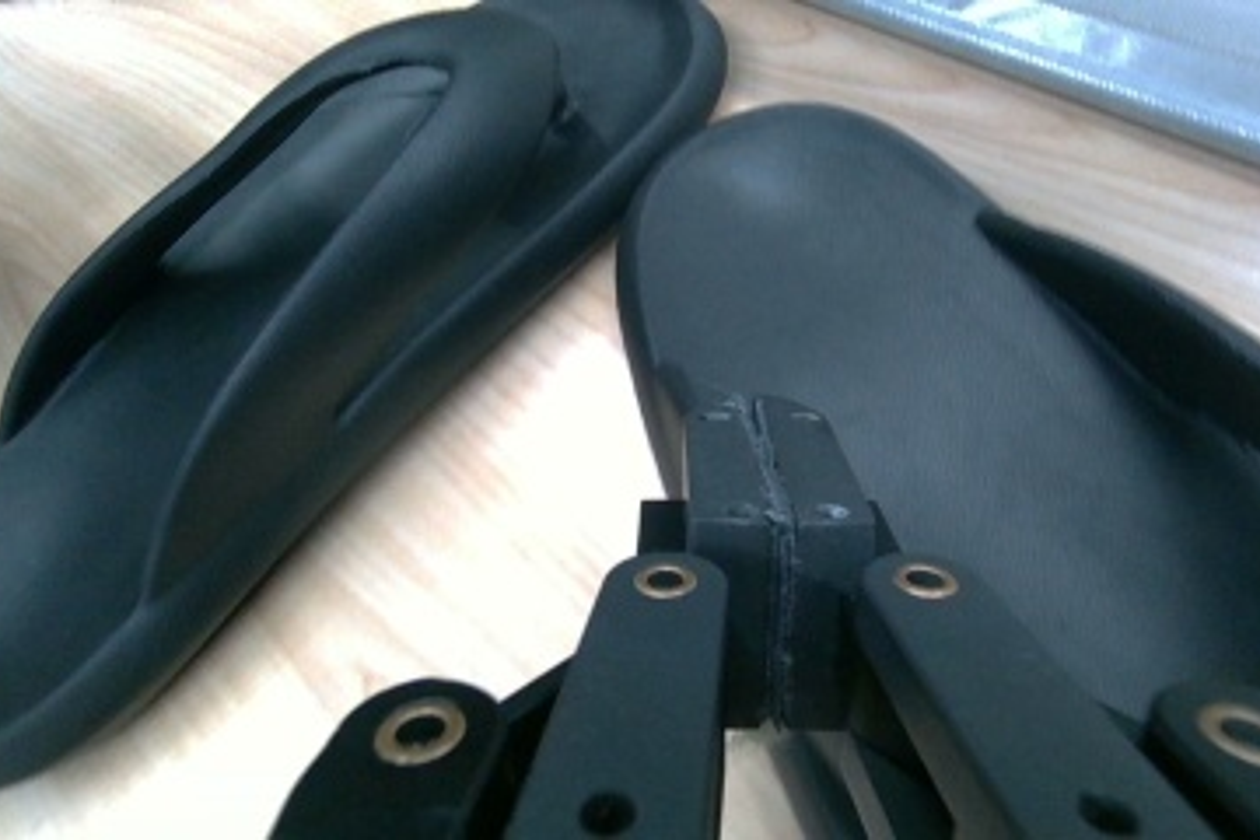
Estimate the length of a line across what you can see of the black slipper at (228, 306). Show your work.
Real size ≈ 8.3 cm
Endpoints: (136, 216), (377, 451)
Size in pixels = √((377 − 136)² + (451 − 216)²) = 337 px
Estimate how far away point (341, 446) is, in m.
0.18
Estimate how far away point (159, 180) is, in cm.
28.3
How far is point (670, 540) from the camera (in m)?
0.09
